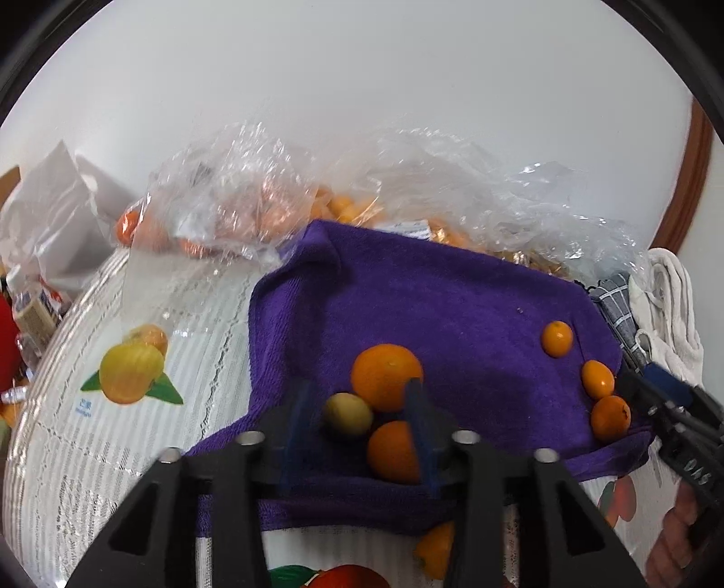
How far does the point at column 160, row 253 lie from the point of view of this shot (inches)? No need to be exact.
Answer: Approximately 9 inches.
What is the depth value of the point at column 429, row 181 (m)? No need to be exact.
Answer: 0.26 metres.
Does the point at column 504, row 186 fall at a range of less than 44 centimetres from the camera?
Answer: yes
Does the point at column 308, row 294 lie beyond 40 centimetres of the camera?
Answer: no
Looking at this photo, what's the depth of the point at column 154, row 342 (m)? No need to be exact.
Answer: Roughly 0.16 metres from the viewpoint.
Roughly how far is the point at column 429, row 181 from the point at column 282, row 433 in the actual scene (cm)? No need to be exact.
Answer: It's about 27 centimetres.
